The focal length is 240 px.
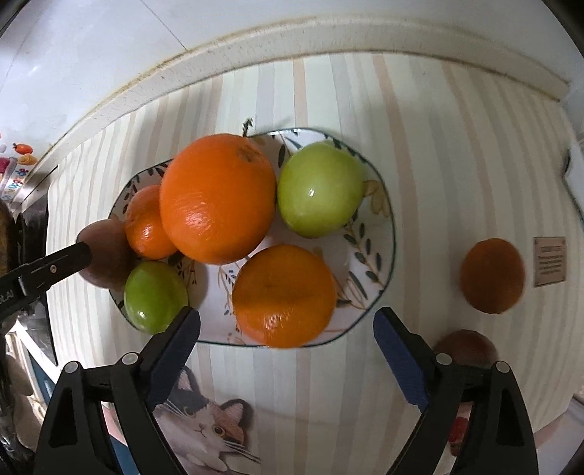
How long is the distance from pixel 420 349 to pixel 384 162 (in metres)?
0.15

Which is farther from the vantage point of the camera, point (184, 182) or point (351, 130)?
point (351, 130)

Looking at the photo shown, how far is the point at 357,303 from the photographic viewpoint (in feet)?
0.49

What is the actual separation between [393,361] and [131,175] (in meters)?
0.31

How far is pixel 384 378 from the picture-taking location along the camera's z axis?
15.7cm

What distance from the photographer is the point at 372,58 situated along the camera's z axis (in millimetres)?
185

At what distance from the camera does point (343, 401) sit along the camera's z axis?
0.16 meters

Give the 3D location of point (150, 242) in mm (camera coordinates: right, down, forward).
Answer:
(-107, 3, 156)

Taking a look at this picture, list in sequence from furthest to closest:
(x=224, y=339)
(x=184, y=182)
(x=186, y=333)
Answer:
(x=224, y=339)
(x=184, y=182)
(x=186, y=333)

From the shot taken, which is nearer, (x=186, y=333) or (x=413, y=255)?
(x=186, y=333)

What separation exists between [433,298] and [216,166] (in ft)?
0.58

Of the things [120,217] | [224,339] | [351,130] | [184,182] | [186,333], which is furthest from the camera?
[120,217]

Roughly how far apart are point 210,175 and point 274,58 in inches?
7.43

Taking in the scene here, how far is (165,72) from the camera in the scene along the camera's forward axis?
199 mm

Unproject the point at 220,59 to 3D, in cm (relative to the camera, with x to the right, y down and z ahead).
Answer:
(-7.8, -19.8, 19.8)

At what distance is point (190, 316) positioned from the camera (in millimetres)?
98

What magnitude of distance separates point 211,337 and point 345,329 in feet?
0.33

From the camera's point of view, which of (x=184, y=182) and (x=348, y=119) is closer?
(x=184, y=182)

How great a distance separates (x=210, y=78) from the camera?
22.6 cm

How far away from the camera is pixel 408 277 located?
0.16m

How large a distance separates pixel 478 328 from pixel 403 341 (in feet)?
0.45

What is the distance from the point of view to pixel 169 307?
0.16m

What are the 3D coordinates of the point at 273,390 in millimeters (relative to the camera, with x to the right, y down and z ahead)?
(-15, 133, 175)
